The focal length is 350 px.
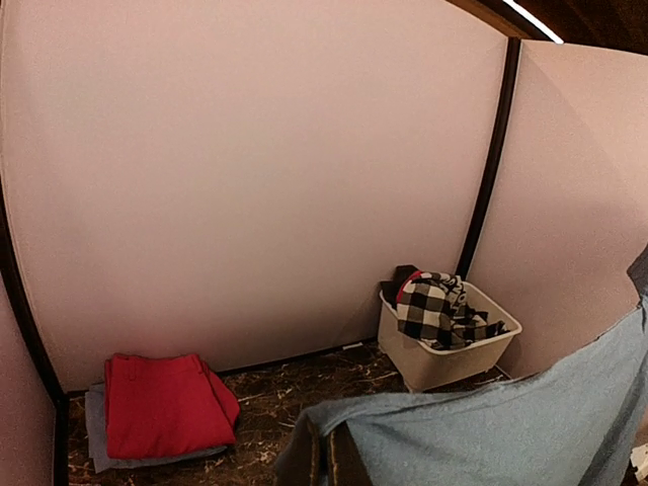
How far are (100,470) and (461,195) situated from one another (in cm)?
110.1

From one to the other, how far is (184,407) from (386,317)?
54.6 centimetres

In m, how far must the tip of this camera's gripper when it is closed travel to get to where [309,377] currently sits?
0.774

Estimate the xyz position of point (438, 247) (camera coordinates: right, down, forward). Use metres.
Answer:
(0.367, 0.010, 0.989)

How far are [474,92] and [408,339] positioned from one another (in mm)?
665

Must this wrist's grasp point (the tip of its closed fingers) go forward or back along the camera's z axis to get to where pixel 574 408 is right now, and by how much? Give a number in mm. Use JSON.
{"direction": "forward", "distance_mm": 93}

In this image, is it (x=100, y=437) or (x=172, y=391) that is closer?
(x=100, y=437)

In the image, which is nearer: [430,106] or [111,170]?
[111,170]

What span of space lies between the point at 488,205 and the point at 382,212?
0.407 metres

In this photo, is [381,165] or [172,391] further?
[381,165]

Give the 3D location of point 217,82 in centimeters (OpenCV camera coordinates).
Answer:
(-17.0, -27.9, 54.1)

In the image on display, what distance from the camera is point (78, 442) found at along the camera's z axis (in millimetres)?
508

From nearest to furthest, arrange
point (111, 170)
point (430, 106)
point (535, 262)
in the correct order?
point (111, 170), point (430, 106), point (535, 262)

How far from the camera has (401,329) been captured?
75.0cm

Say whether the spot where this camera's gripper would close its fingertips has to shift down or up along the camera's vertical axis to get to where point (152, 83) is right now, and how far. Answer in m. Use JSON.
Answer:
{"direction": "up", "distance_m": 0.321}

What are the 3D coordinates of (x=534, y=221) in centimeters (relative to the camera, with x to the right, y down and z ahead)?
(61.1, -6.4, 83.7)

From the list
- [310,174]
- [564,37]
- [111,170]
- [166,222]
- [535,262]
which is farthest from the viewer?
[564,37]

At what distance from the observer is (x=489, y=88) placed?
2.700 ft

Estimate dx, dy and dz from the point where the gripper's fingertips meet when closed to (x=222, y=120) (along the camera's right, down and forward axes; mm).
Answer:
(-167, -272, 483)

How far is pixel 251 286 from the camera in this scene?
2.461 feet

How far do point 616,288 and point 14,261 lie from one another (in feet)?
4.266

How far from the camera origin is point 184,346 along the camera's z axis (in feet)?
2.410

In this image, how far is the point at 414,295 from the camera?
0.790 m

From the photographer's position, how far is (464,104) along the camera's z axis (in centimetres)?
80.8

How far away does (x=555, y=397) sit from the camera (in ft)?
0.619

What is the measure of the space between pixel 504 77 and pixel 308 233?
0.731 metres

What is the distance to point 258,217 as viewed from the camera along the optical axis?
2.265ft
